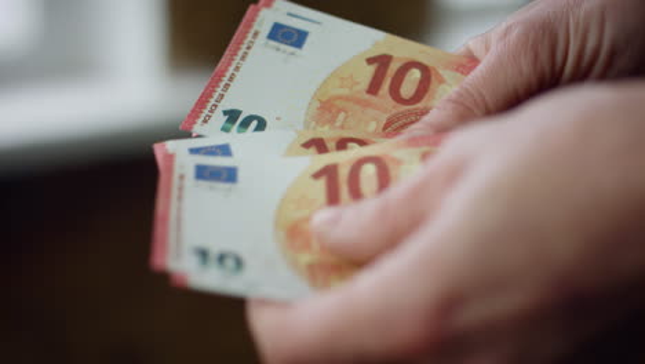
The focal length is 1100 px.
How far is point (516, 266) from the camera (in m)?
0.35
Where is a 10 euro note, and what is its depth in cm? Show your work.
Position in the image: (269, 214)
Edge pixels: (153, 253), (434, 148)
Size in the image = sqrt((434 - 153)^2 + (253 - 148)^2) = 300 px
Actual size ≈ 11.5 cm
Distance = focal length * actual size / size in the image = 1100 * 11.5 / 300 = 42.2 cm
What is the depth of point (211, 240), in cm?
40.9
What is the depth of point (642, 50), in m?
0.52
